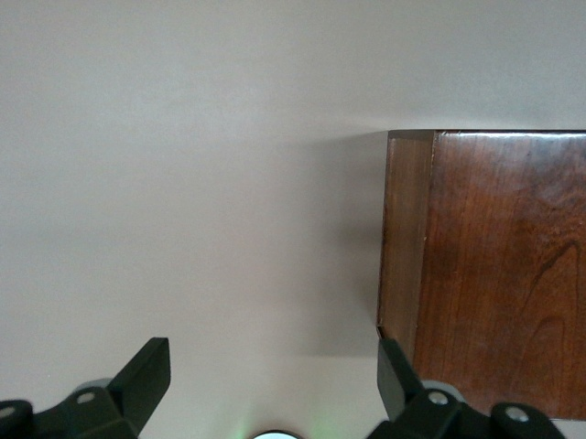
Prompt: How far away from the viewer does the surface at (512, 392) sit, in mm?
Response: Somewhere near 422mm.

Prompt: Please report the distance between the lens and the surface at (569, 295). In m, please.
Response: Somewhere near 0.389m.

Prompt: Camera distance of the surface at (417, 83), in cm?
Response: Around 54.0cm.

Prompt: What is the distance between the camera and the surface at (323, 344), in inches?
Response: Somewhere near 25.7in.

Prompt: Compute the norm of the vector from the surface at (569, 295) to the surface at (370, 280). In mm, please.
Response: Close to 289mm.

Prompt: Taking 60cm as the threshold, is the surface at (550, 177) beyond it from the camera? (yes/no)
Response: no

